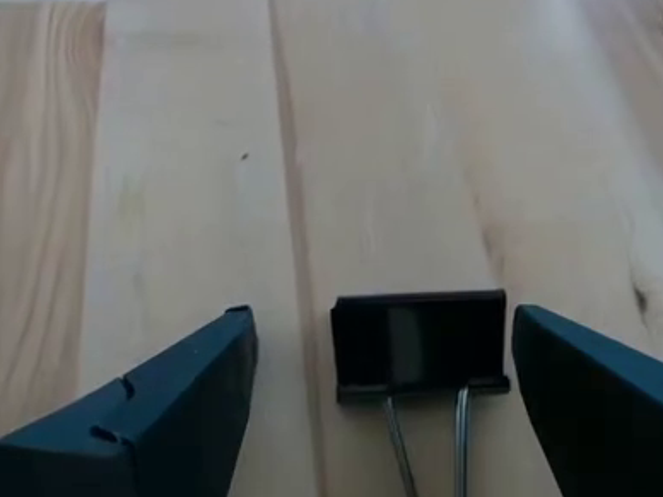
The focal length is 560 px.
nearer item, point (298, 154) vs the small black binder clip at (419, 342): small black binder clip at (419, 342)
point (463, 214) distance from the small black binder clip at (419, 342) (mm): 34
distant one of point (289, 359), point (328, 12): point (328, 12)
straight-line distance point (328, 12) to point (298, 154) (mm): 45
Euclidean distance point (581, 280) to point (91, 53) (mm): 123
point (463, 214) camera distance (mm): 120
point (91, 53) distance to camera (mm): 130
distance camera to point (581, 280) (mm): 118
